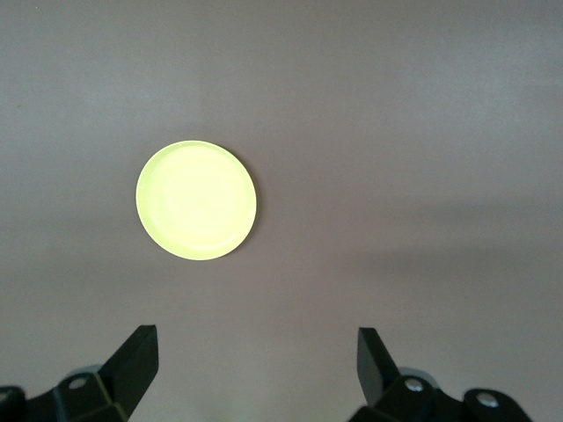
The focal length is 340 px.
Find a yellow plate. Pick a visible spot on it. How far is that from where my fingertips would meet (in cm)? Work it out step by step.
Where the fingertips would meet: pixel (261, 336), depth ≈ 16.4 cm
Yellow plate: pixel (196, 193), depth ≈ 52.8 cm
Ahead = object depth - fingertip depth = 52.8 - 16.4 = 36.4 cm
Right of the fingertips ≈ -12.4 cm
Down from the fingertips ≈ -8.8 cm
Total distance = √(ahead² + right² + down²) = √(36.4² + (-12.4)² + (-8.8)²) = 39.4 cm
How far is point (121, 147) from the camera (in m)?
0.52
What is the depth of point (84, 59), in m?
0.50
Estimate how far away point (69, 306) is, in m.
0.58
